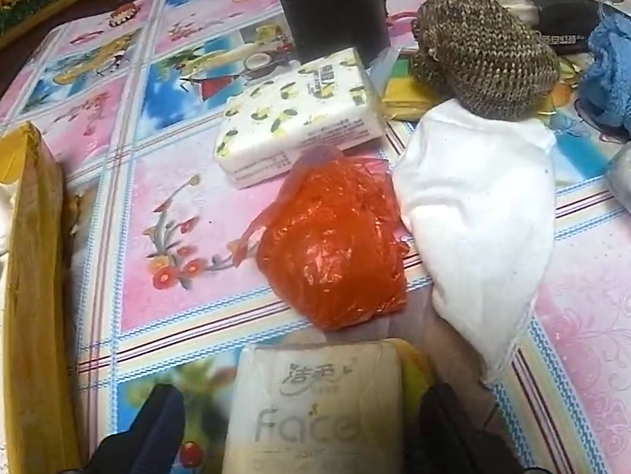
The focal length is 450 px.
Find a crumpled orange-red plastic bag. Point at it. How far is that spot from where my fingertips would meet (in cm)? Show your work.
Where the fingertips would meet: pixel (302, 388), depth ≈ 13.1 cm
Crumpled orange-red plastic bag: pixel (337, 249), depth ≈ 13.5 cm
Ahead = object depth − fingertip depth = 13.5 − 13.1 = 0.4 cm
Right of the fingertips ≈ 1.1 cm
Down from the fingertips ≈ -4.2 cm
Total distance = √(ahead² + right² + down²) = √(0.4² + 1.1² + (-4.2)²) = 4.4 cm
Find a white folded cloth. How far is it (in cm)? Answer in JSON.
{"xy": [479, 220], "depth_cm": 13.5}
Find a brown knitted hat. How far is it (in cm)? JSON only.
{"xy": [486, 53], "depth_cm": 13.5}
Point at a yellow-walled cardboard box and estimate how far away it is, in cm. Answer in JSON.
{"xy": [40, 249], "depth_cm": 18.0}
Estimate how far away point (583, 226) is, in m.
0.15
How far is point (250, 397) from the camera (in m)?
0.12
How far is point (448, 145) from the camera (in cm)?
15.5
